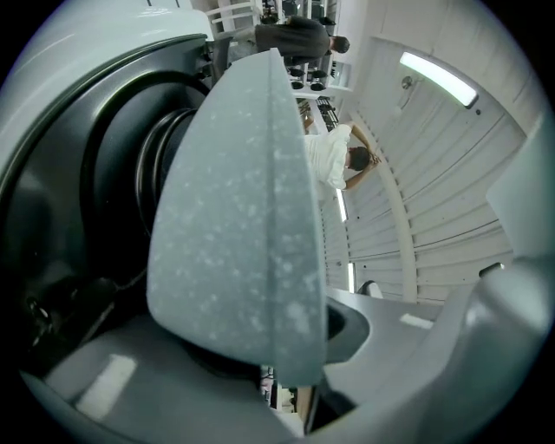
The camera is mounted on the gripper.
<question>Give the depth of point (388, 165) relative to the camera.
A: 200 centimetres B: 143 centimetres</question>
<answer>A</answer>
